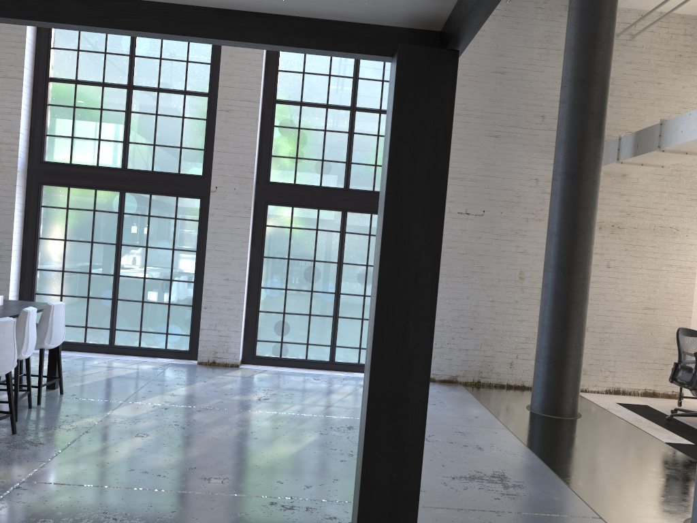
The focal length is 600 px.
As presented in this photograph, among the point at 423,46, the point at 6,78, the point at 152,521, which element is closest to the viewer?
the point at 423,46

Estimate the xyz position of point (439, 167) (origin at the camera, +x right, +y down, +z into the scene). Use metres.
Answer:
(0.23, -0.26, 1.55)

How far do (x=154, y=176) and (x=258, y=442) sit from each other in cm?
448

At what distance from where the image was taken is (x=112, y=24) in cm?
162

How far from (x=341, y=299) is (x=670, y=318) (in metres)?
4.52

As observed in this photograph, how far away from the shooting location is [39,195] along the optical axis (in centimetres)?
805

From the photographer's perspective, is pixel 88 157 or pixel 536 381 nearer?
pixel 536 381

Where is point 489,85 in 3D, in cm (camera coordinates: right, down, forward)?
(187, -247, 803)

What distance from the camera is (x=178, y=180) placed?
8.14 meters

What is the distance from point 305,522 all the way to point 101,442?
6.60ft

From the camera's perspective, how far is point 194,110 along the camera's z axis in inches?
322

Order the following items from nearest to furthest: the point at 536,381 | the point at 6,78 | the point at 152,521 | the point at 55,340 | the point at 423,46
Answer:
the point at 423,46, the point at 152,521, the point at 55,340, the point at 536,381, the point at 6,78

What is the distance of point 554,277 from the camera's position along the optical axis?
22.4 ft

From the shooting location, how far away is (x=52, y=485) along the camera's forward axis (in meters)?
3.87

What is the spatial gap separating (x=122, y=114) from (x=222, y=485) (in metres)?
5.81

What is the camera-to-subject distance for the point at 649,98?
814 cm

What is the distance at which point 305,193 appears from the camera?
324 inches

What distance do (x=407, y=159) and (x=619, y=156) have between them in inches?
260

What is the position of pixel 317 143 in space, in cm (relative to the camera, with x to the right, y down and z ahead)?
(-42, -175, 827)

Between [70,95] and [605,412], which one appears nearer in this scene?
[605,412]

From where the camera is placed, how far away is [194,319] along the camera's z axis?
8.21 meters

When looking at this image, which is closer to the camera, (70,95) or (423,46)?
(423,46)

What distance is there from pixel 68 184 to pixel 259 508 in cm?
594
